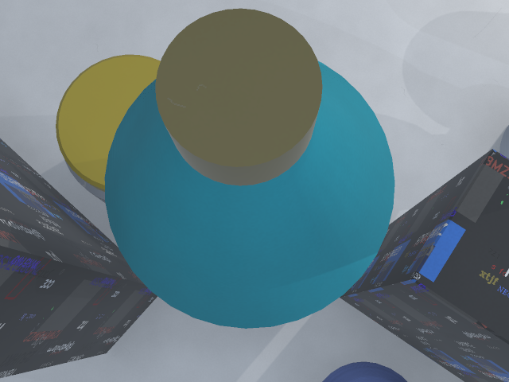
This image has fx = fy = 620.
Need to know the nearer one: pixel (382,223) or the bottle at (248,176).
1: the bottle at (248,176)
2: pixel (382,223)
1: the bottle at (248,176)
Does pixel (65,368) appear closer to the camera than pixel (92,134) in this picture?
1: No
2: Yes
1: No
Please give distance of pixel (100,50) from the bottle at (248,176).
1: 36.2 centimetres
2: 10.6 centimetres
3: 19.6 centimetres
1: 36.2 centimetres
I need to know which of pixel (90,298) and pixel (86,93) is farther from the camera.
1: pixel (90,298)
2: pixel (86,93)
2: pixel (86,93)
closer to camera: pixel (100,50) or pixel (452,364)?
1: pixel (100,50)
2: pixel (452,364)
2: pixel (452,364)
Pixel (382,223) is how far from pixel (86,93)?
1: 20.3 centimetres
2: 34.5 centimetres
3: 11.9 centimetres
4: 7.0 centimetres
1: 20.3 centimetres
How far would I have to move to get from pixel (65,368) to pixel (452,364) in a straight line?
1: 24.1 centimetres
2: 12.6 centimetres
1: 24.1 centimetres
